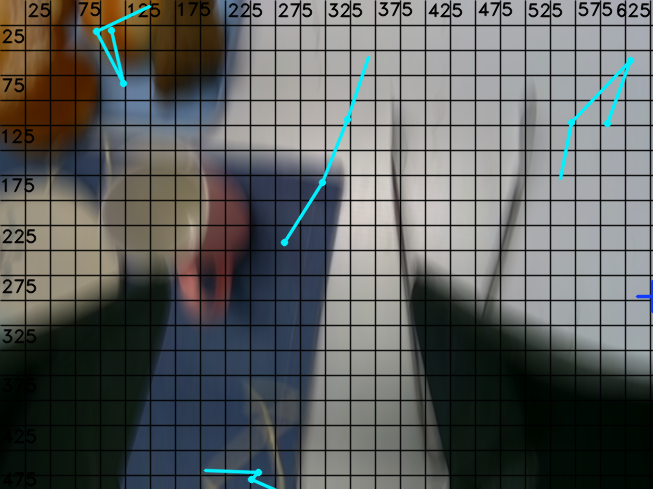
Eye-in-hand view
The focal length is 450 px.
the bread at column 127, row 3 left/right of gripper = left
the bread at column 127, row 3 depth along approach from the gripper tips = 31.4 centimeters
